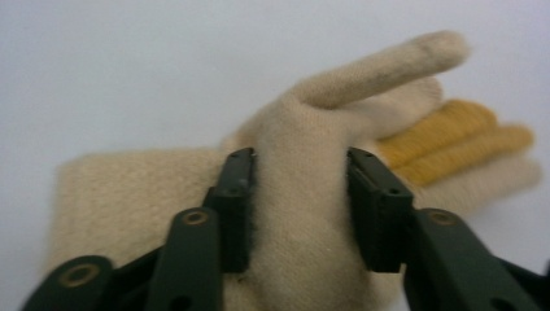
Depth reading at the cream knitted glove near (x=305, y=214)? In m, please. -> ~0.088 m
what is distance of the point at (x=95, y=128) to the camera
In m, please. -> ~0.121 m
Could you estimate how far the point at (x=29, y=189) is from the camera? In m, please. -> ~0.106 m
Please tell me the depth of the point at (x=227, y=140) as seen from the camera. In m, please. -> ~0.114 m
depth of the point at (x=458, y=227)
In m, please. -> ~0.069 m
hey which is further back, the point at (x=332, y=228) or the point at (x=463, y=241) -> the point at (x=332, y=228)
What depth would a depth sensor at the camera report for the point at (x=127, y=70)? In m, please. -> ~0.137 m
